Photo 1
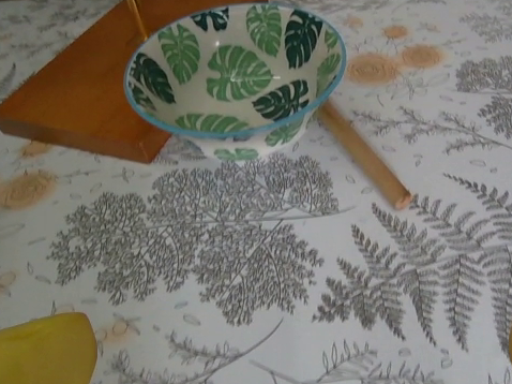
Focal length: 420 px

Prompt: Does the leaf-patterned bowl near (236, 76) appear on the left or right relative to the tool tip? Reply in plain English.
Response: Left.

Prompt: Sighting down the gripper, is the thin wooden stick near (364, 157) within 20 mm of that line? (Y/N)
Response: N.

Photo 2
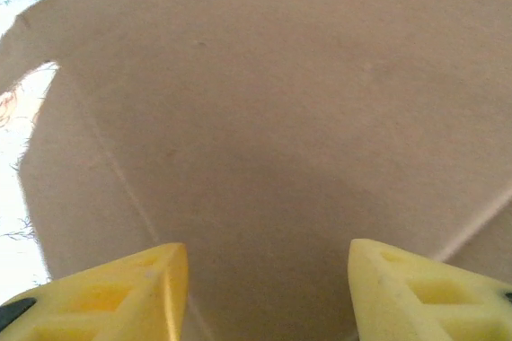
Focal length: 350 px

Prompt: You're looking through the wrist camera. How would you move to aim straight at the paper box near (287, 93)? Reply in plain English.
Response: 7 mm right and 26 mm up.

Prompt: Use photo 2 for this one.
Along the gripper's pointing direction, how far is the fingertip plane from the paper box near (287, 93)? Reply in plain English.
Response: Around 58 mm forward.

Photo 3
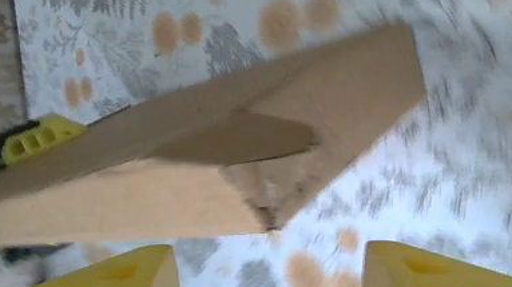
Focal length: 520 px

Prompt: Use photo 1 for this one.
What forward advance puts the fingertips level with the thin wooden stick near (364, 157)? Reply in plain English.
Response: It's 148 mm.

